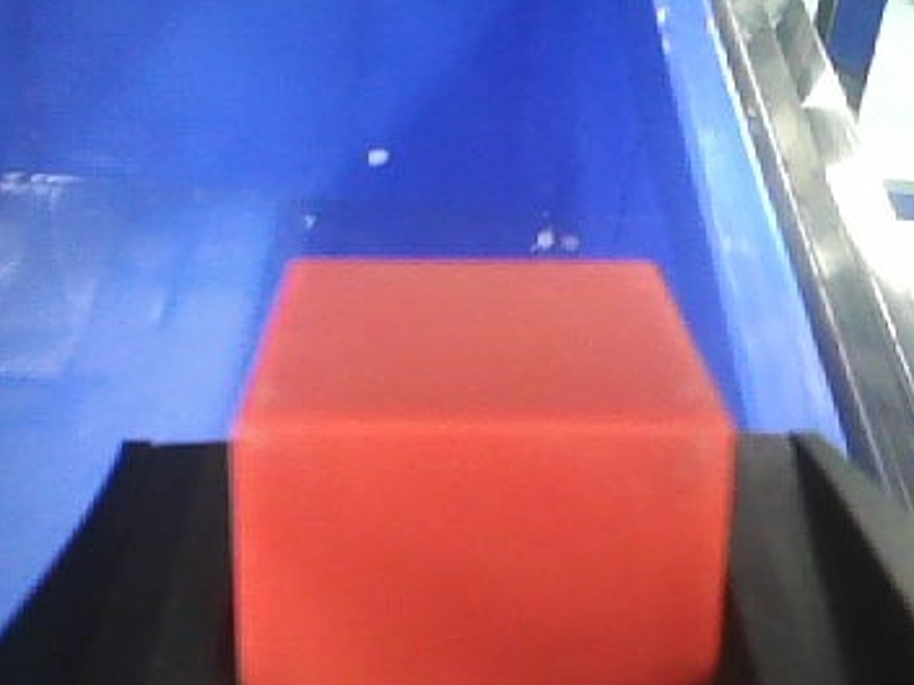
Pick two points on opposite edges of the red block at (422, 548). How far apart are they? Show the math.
Real span: about 3.3 cm
Edge pixels: (234, 548), (728, 548)
Span in pixels = 728 - 234 = 494 px
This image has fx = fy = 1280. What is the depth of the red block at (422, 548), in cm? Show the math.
Distance from the camera = focal length * real span / span in pixels = 1280 * 3.3 / 494 = 8.6 cm
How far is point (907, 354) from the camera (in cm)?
49.0
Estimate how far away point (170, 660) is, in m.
0.082
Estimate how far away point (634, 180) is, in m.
0.404
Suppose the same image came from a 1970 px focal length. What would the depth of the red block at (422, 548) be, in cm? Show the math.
Distance from the camera = focal length * real span / span in pixels = 1970 * 3.3 / 494 = 13.2 cm
